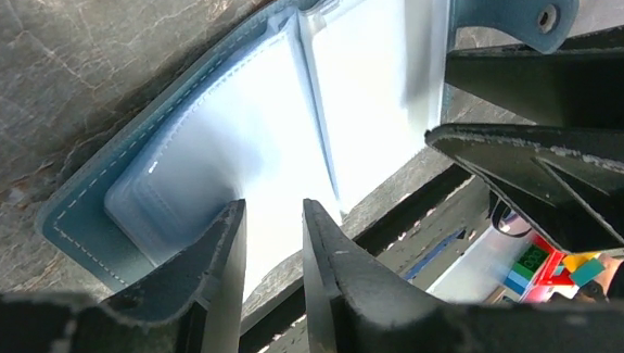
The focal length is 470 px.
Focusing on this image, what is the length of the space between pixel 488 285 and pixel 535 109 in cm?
55.4

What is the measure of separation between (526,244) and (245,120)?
29.23 inches

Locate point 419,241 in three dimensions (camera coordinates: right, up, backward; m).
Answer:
(0.075, -0.045, -0.339)

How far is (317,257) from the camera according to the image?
97 millimetres

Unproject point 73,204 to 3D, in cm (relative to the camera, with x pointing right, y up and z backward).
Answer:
(-5.6, -0.7, -10.6)

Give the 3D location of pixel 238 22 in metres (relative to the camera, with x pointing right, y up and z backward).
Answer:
(-0.019, 0.040, -0.119)

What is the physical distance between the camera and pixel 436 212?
0.335 m

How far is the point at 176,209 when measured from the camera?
12.8 cm

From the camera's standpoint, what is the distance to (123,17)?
96mm

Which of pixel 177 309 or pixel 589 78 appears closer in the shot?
pixel 177 309

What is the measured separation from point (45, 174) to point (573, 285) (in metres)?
0.923

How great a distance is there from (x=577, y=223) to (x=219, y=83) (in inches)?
6.10

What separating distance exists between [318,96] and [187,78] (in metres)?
0.046

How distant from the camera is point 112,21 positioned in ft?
0.309

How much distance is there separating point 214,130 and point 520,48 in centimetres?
12.4

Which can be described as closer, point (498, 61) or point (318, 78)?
point (318, 78)

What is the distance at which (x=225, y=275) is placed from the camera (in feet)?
0.287

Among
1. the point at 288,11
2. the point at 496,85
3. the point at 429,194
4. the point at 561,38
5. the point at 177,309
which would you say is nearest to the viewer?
the point at 177,309

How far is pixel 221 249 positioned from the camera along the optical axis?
0.324 feet

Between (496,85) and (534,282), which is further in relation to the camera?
(534,282)

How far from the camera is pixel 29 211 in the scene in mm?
102

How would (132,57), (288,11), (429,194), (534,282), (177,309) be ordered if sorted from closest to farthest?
(177,309)
(132,57)
(288,11)
(429,194)
(534,282)

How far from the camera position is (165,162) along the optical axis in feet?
0.381
